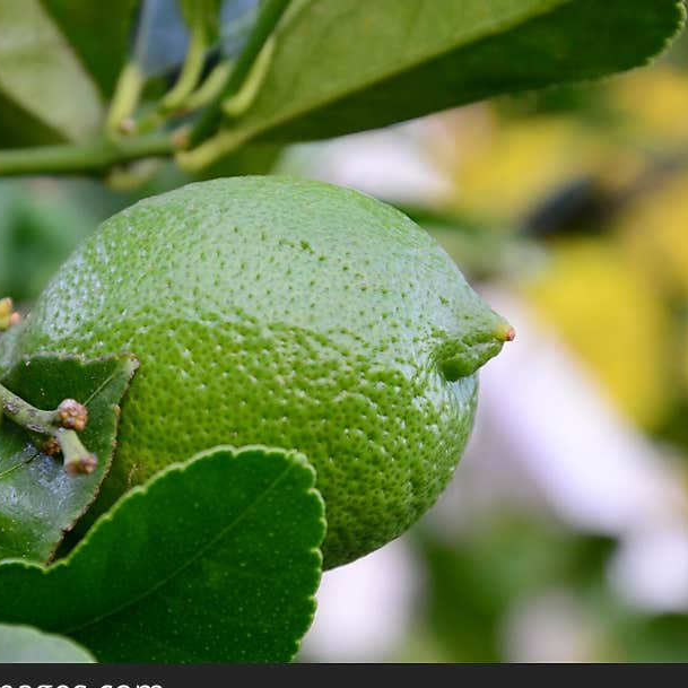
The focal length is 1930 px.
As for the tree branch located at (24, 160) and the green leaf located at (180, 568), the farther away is the tree branch.
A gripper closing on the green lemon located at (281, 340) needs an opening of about 58 mm.
